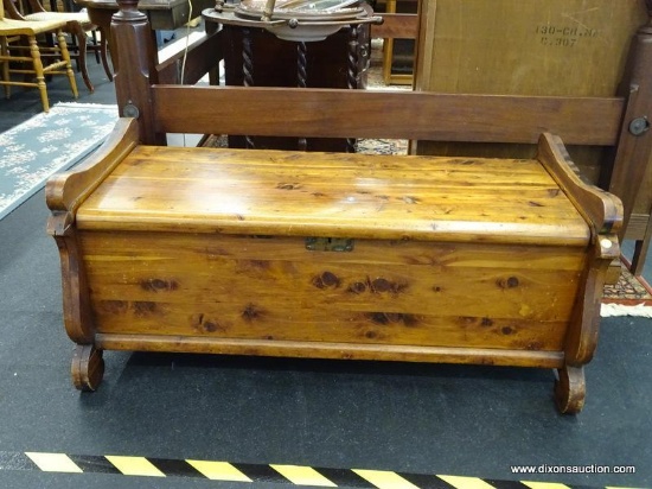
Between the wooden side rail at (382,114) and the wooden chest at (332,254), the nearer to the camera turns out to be the wooden chest.
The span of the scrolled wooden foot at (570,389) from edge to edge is 0.07m.
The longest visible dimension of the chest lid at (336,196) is 1.09m.
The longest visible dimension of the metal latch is 0.10m.
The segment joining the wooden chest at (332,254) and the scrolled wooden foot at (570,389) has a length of 0.63m.
